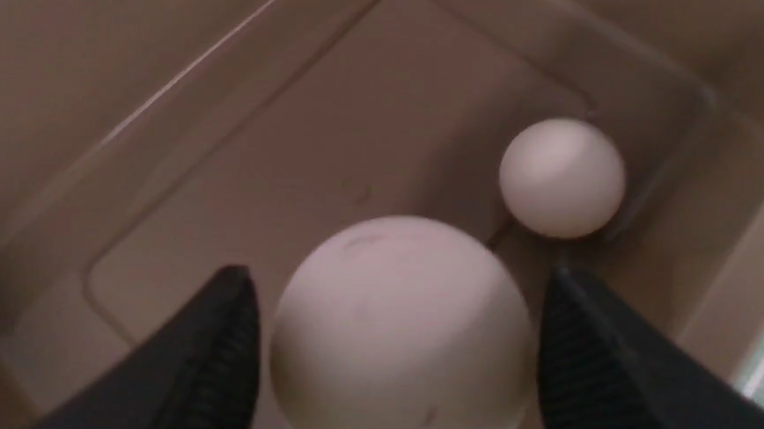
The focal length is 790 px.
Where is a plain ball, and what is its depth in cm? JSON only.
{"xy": [402, 345], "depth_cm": 11.2}
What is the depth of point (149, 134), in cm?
31.7
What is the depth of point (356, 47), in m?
0.34
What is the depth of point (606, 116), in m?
0.32
